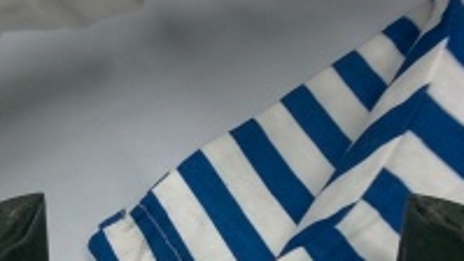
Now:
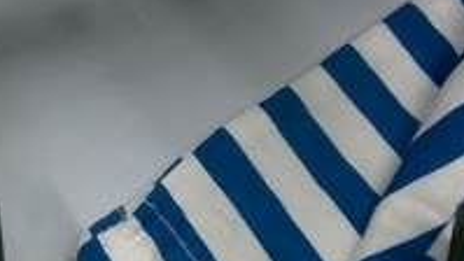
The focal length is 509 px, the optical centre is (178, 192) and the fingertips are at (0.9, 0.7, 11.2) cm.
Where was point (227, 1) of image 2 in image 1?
[213, 53]
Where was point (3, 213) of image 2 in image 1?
[47, 204]
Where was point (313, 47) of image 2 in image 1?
[277, 87]
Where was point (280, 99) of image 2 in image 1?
[246, 128]
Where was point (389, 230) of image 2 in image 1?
[312, 216]
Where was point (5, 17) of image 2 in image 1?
[47, 69]
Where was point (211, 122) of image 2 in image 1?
[191, 146]
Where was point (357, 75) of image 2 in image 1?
[308, 108]
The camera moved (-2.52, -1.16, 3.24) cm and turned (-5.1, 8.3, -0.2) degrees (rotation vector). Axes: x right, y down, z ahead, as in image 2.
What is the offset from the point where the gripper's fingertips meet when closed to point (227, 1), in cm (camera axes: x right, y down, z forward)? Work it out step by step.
In image 1: (213, 53)
Lens distortion: small
Without the rotation = (213, 53) rotated by (5.1, -8.3, 0.2) degrees = (140, 3)
Shift in x = 140 - 227 = -87 px
Pixels from centre = 140 - 178 = -38 px
Depth = (focal length * move right - pixels from centre * move ahead) / shift = (509 * (-2.52) - (-38) * 3.24) / (-87) = (-1282.68 - (-123.12)) / (-87) = -1159.56 / (-87) = 13.3 cm
Right of the camera = (x - centre x) * depth / focal length = (227 - 178) * 13.3 / 509 = 1.3 cm
Down from the camera = (y - centre y) * depth / focal length = (1 - 192) * 13.3 / 509 = -5.0 cm
Offset = (right, down, depth) - fingertips = (1.3, -5.0, 13.3) - (0.9, 0.7, 11.2) = (0.4, -5.7, 2.1) cm
Between the fingers? no
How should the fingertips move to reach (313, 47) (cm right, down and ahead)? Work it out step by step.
In image 1: (277, 87)
Lens distortion: small
Without the rotation = (277, 87) rotated by (5.1, -8.3, 0.2) degrees = (204, 41)
Shift in x = 204 - 313 = -109 px
Pixels from centre = 204 - 178 = 26 px
Depth = (focal length * move right - pixels from centre * move ahead) / shift = (509 * (-2.52) - 26 * 3.24) / (-109) = (-1282.68 - 84.24) / (-109) = -1366.92 / (-109) = 12.5 cm
Right of the camera = (x - centre x) * depth / focal length = (313 - 178) * 12.5 / 509 = 3.3 cm
Down from the camera = (y - centre y) * depth / focal length = (47 - 192) * 12.5 / 509 = -3.6 cm
Offset = (right, down, depth) - fingertips = (3.3, -3.6, 12.5) - (0.9, 0.7, 11.2) = (2.4, -4.3, 1.3) cm
Between the fingers? no
